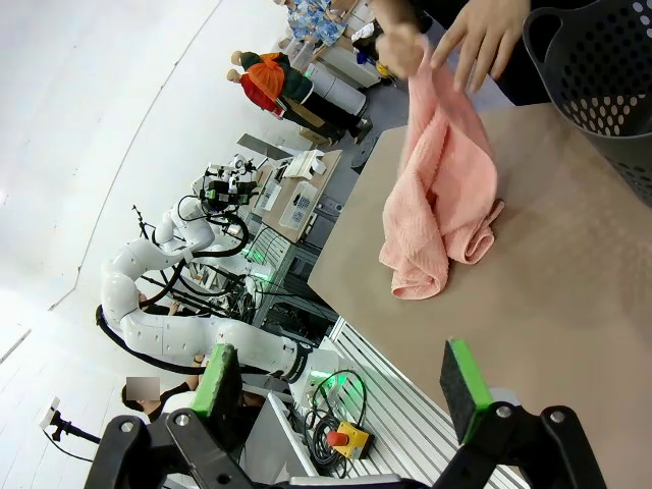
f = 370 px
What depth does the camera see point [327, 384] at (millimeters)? The depth of point [327, 384] is 1061 mm.
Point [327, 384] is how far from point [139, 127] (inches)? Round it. The vector from point [139, 127] to point [327, 384] has a length of 148 in.
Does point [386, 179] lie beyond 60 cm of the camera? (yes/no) yes
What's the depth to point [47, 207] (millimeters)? The camera is separated from point [47, 207] by 3419 mm.
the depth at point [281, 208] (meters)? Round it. Looking through the camera, point [281, 208] is about 2.62 m away.
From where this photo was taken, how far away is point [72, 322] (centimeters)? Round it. The depth of point [72, 322] is 315 cm.
